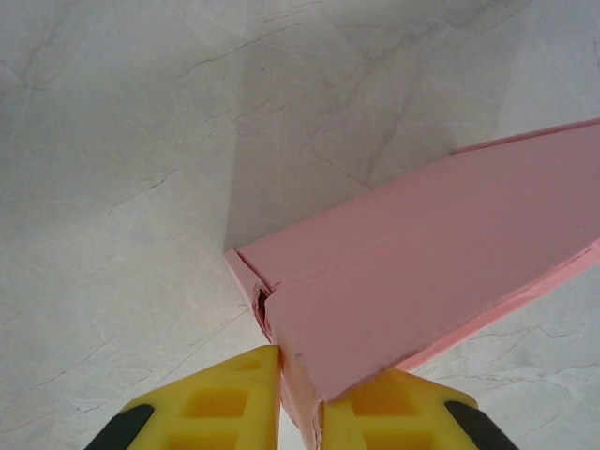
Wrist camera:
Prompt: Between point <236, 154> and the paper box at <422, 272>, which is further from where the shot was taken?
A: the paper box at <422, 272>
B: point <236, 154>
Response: B

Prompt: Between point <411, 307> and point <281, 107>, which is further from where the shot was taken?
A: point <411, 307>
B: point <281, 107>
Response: B

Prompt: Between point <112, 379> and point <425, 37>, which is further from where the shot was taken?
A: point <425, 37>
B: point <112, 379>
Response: A

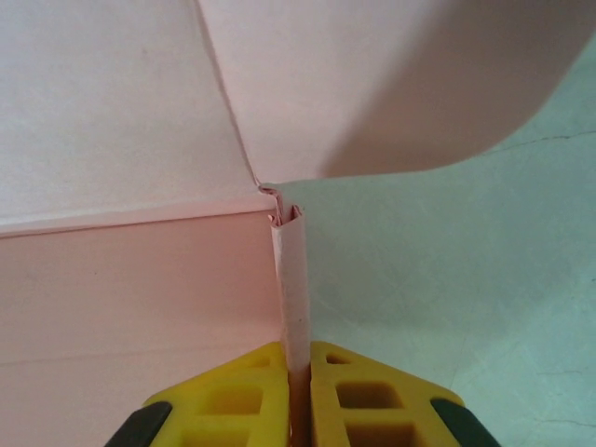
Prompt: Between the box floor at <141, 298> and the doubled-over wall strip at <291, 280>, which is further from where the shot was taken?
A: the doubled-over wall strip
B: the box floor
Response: B

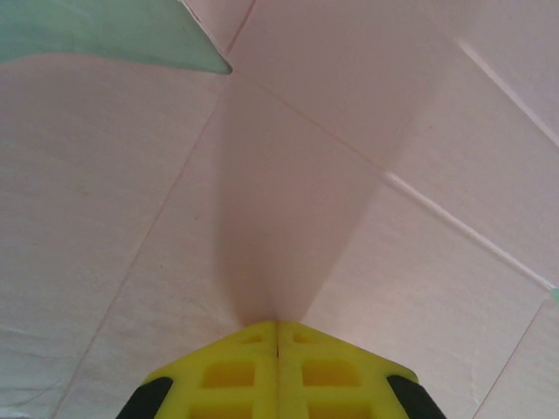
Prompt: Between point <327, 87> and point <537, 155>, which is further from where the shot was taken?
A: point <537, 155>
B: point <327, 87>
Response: A

